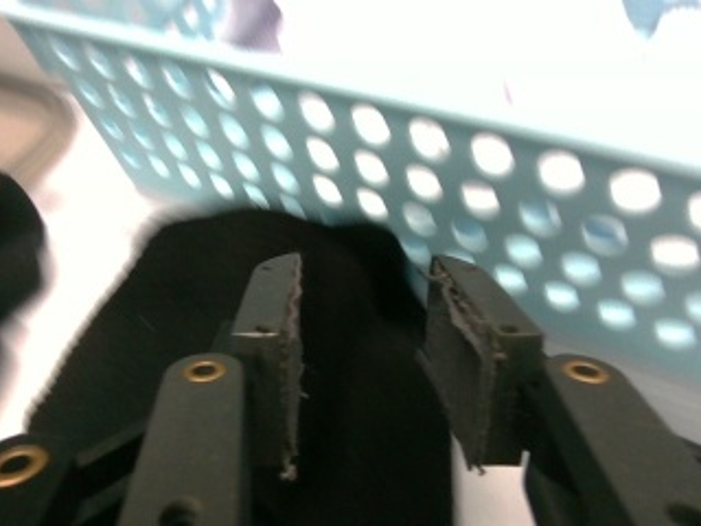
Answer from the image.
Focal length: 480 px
**Question:** How far is it from pixel (x=108, y=172) over to the sock @ (x=353, y=329)? Roughly is fine. Spell it out.
**Answer:** sixteen centimetres

**Question:** Which one's further back, the sock @ (x=353, y=329) or pixel (x=108, y=172)?
**Answer:** pixel (x=108, y=172)

**Question:** Which is closest to the camera between pixel (x=537, y=218) and pixel (x=408, y=84)?
**Answer:** pixel (x=537, y=218)

**Question:** Going by depth from the camera, is pixel (x=426, y=152) the nearer one relative to pixel (x=283, y=40)? Write 1 for yes and 0 for no.
**Answer:** 1

**Question:** Work out how far pixel (x=217, y=55) is from the camera's viewpoint. Roughly is fine. Spell it out.
**Answer:** twelve centimetres

**Question:** What's the depth of pixel (x=480, y=71) in this frame? Roughly is fine. Spell it out.
**Answer:** twenty-one centimetres

